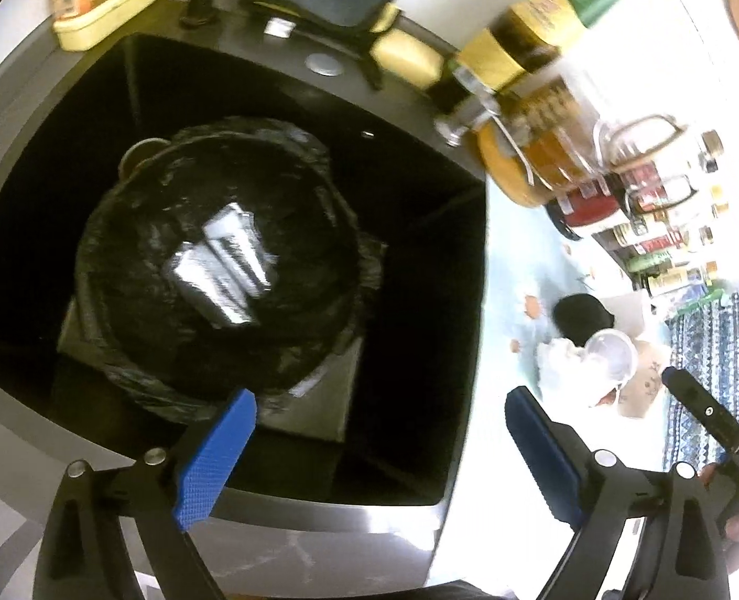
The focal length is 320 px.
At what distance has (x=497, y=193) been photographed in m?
0.31

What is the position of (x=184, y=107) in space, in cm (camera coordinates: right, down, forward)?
(-19.5, -20.1, 25.4)

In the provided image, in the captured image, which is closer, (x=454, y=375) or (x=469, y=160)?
(x=454, y=375)

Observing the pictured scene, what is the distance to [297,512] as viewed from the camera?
0.17 m

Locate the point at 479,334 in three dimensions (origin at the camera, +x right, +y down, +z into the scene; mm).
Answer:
(90, 28, 254)

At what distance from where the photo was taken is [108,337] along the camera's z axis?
17.0 cm

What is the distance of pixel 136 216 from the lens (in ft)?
0.77

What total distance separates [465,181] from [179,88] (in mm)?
312

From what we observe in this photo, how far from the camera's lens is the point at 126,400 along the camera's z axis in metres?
0.17

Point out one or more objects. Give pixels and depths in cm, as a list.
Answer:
- sink (423, 244): 37.5 cm

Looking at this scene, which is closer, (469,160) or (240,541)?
(240,541)

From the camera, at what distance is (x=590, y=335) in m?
0.29

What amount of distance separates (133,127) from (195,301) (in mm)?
229

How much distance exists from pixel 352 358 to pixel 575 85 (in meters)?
0.39

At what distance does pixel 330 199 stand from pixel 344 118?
79 mm

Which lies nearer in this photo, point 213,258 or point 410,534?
point 410,534

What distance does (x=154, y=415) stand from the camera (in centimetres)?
17.9

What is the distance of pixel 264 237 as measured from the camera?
0.34 m
